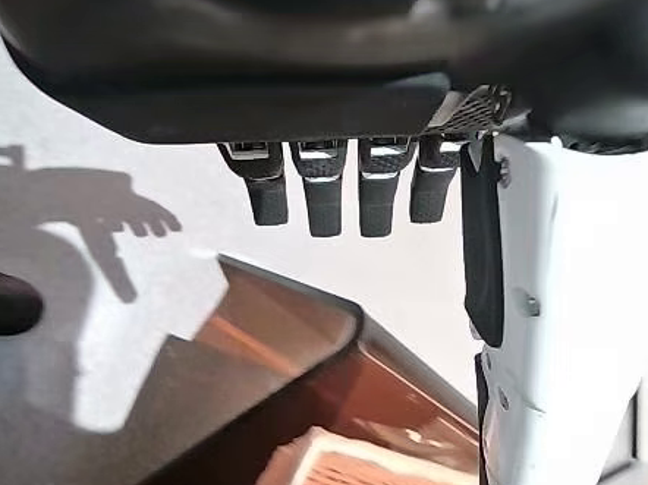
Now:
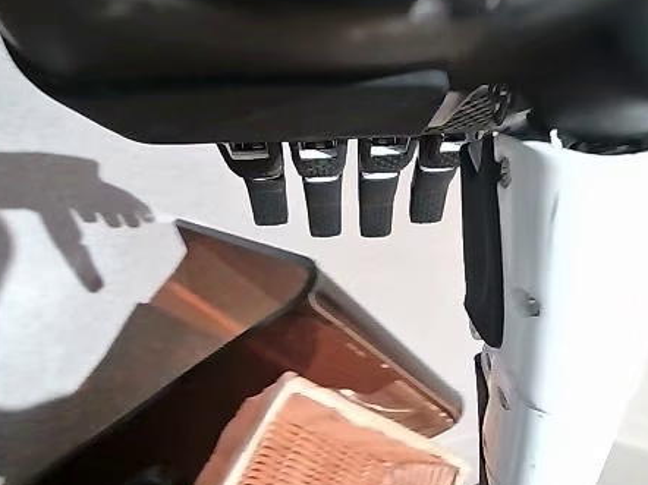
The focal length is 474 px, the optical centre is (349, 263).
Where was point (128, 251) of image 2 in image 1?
[174, 288]
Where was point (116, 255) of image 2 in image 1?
[163, 293]
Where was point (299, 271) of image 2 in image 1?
[348, 317]
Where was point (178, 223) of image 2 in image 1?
[220, 258]
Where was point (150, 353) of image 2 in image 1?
[195, 388]
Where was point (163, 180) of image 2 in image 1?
[205, 218]
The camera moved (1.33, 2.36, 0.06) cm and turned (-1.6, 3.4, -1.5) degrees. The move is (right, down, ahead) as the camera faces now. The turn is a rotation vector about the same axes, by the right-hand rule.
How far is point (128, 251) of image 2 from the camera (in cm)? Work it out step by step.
Match in image 1: (174, 288)
Lens distortion: small
With the camera's turn undone = (174, 288) rotated by (1.6, -3.4, 1.5) degrees = (141, 270)
Parallax in y = 270 - 251 = 19 px
Pixels from centre = 270 - 263 = 7 px
Depth = (focal length × move down - pixels from centre × move ahead) / parallax = (474 × 2.36 - 7 × 0.06) / 19 = (1118.64 - 0.42) / 19 = 1118.22 / 19 = 58.9 cm
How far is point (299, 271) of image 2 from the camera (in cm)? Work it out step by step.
Match in image 1: (348, 317)
Lens distortion: small
With the camera's turn undone = (348, 317) rotated by (1.6, -3.4, 1.5) degrees = (319, 303)
Parallax in y = 303 - 271 = 32 px
Pixels from centre = 303 - 263 = 40 px
Depth = (focal length × move down - pixels from centre × move ahead) / parallax = (474 × 2.36 - 40 × 0.06) / 32 = (1118.64 - 2.4) / 32 = 1116.24 / 32 = 34.9 cm
